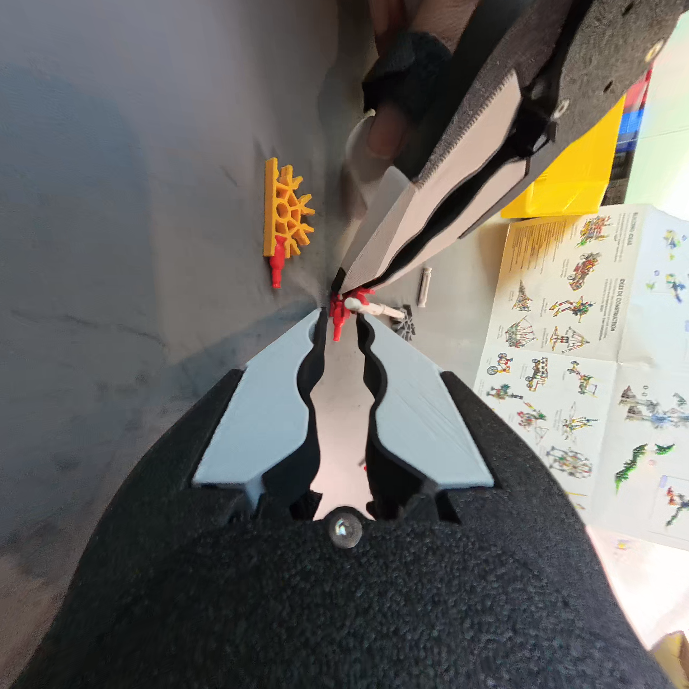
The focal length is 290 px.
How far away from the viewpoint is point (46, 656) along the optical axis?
4.1 centimetres

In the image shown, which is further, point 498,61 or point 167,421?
point 167,421

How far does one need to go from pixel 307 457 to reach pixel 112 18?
0.415ft

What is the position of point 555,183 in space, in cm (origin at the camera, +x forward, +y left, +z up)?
(46.7, -34.1, 26.0)

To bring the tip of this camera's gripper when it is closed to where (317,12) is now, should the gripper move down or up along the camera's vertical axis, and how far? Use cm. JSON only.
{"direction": "up", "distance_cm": 12.9}

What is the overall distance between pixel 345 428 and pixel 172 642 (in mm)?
153

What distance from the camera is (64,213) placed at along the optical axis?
0.251 feet

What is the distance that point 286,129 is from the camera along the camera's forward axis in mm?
123

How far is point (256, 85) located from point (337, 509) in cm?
14.5

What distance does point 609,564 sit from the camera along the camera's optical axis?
336mm

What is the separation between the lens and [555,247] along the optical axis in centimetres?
38.3

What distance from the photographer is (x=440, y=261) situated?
0.266m

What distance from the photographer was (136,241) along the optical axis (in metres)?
0.089

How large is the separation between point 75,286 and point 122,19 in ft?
0.242

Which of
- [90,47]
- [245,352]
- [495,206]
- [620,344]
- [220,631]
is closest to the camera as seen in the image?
[220,631]

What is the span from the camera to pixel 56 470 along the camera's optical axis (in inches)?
3.27

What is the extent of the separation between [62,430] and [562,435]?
445 millimetres

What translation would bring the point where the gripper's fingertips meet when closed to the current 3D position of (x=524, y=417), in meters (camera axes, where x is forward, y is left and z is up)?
(0.224, -0.234, -0.109)

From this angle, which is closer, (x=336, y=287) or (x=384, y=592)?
(x=384, y=592)

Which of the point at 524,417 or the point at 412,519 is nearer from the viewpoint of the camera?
the point at 412,519

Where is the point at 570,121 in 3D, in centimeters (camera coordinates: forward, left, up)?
(11.6, -9.1, 9.0)

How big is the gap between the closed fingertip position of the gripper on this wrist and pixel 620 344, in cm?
36.6

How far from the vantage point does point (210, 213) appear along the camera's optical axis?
105 mm

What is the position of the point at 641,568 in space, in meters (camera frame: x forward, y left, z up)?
(0.333, -0.343, -0.259)

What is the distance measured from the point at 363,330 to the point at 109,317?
0.289ft

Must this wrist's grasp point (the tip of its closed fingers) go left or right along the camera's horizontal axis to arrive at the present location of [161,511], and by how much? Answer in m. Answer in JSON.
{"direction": "left", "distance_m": 0.037}

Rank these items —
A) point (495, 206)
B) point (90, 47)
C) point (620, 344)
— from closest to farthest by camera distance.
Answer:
1. point (90, 47)
2. point (495, 206)
3. point (620, 344)
